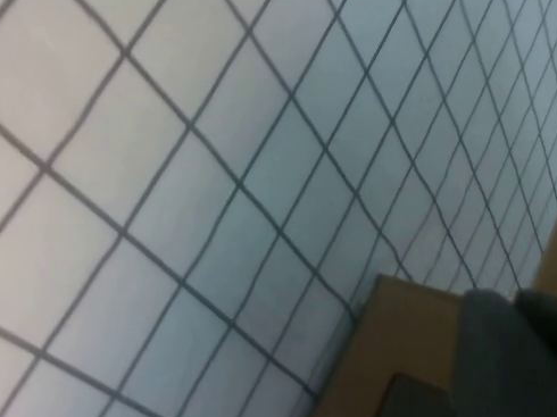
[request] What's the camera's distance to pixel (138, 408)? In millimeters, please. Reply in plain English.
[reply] Pixel (138, 408) sits 254 millimetres from the camera.
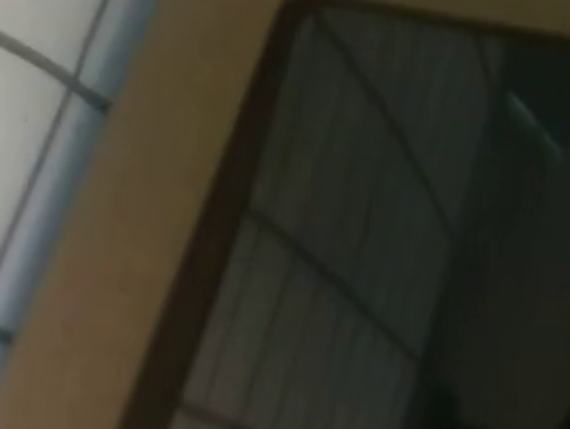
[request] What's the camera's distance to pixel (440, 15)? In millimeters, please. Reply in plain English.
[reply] Pixel (440, 15) sits 208 millimetres from the camera.
